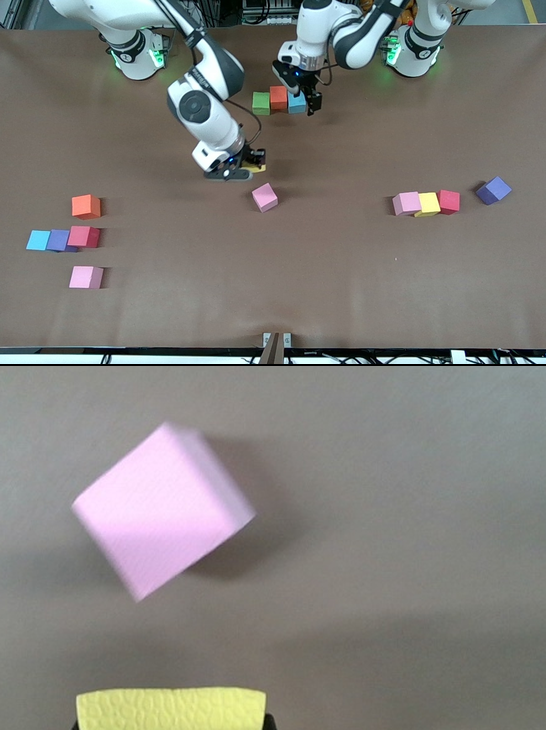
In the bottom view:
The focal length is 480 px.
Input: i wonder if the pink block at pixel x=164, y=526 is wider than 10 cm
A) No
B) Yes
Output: A
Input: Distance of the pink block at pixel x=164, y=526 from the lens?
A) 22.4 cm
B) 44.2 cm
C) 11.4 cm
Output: A
